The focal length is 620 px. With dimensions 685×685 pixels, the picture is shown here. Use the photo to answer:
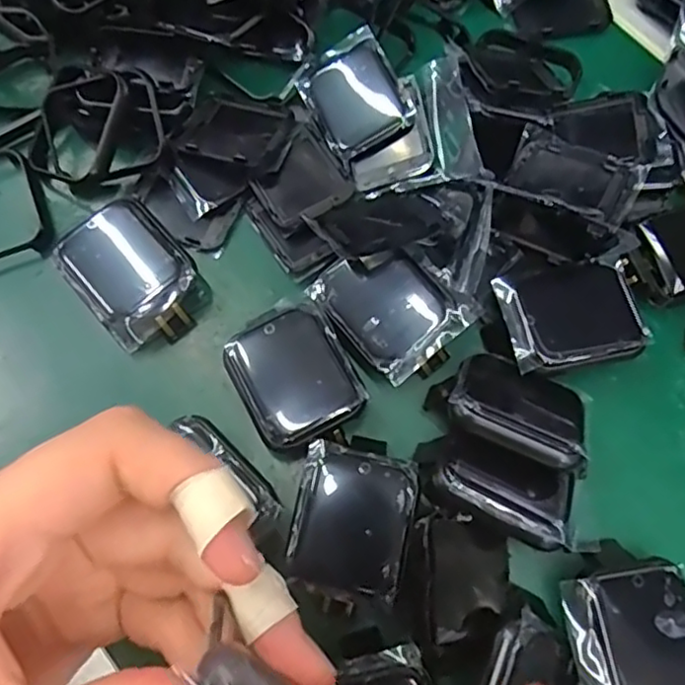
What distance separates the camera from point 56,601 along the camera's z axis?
14.8 cm

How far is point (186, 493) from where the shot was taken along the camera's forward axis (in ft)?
0.417

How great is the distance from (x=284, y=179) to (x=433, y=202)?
0.191 ft

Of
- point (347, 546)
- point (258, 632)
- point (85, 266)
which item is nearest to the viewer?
point (258, 632)

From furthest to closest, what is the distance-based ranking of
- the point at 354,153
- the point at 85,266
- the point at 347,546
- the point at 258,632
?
the point at 354,153 → the point at 85,266 → the point at 347,546 → the point at 258,632

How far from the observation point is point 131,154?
0.235 m

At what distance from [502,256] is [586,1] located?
0.131 metres

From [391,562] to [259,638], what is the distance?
2.38 inches

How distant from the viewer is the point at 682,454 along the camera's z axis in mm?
211

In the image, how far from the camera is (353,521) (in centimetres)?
18.6

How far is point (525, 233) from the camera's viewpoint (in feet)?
0.738

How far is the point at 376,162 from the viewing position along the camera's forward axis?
0.758ft

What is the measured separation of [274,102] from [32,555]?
18.3 centimetres

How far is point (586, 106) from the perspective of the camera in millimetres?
234

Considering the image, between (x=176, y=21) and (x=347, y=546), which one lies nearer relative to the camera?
(x=347, y=546)

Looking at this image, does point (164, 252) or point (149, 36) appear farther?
point (149, 36)

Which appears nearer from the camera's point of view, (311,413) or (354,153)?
(311,413)

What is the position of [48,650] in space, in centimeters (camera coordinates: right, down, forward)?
(-7.3, 7.7, 15.4)

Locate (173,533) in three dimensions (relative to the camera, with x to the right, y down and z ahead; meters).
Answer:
(-0.038, 0.043, 0.140)

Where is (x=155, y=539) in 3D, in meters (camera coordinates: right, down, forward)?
(-0.042, 0.044, 0.140)

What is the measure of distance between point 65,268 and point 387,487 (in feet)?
0.419

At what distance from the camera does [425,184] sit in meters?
0.225

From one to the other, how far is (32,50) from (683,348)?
10.72 inches
